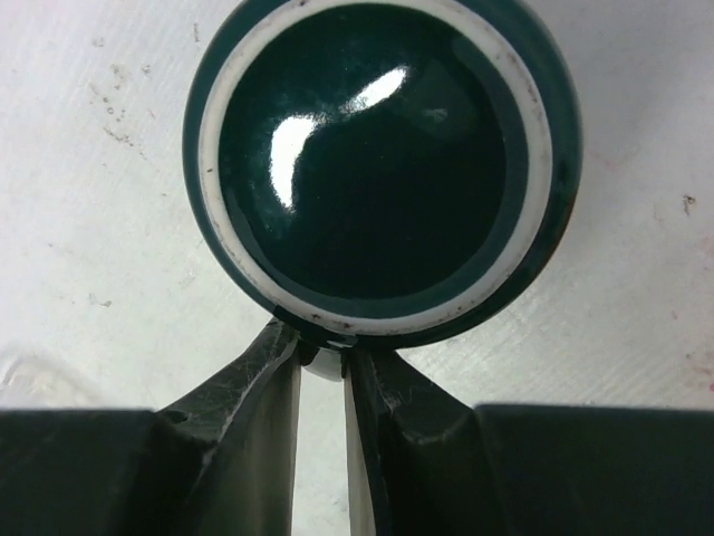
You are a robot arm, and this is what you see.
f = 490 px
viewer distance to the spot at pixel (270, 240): 0.106 metres
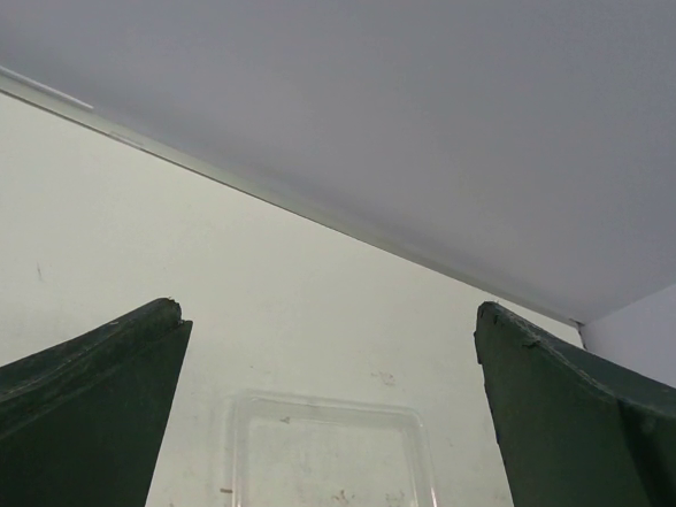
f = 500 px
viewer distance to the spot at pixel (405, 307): 0.714 metres
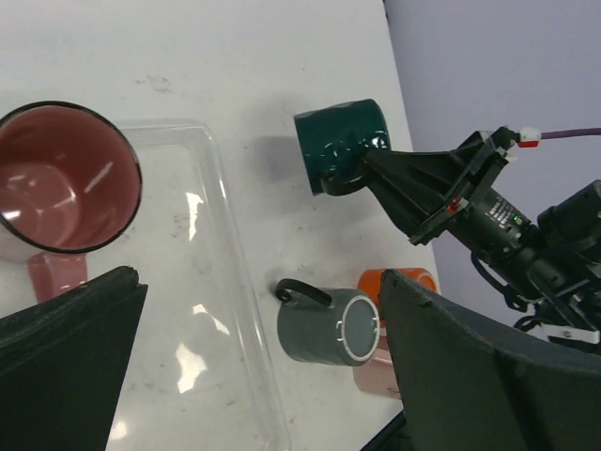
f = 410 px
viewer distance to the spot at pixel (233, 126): 0.467 metres
